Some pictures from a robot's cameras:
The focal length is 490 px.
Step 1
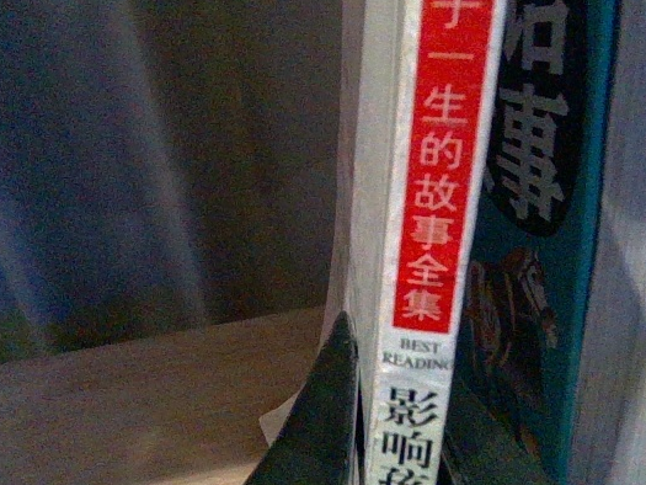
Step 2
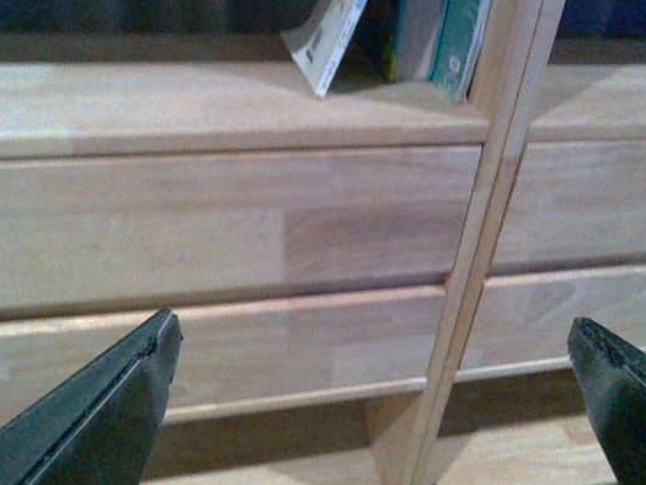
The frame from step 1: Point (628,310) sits 5.1 inches from the camera.
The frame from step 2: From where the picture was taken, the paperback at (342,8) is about 15.3 inches away.
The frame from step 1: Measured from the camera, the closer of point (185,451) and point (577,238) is point (577,238).
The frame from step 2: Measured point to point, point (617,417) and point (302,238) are 13.3 inches apart.
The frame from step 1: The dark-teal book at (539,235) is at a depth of 5.5 inches.
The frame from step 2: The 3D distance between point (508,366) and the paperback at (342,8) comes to 17.2 inches.
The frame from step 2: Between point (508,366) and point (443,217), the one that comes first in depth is point (443,217).
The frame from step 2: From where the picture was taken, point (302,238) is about 16.4 inches away.
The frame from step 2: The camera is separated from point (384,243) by 17.2 inches.
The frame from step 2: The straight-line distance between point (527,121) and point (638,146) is 4.8 inches.
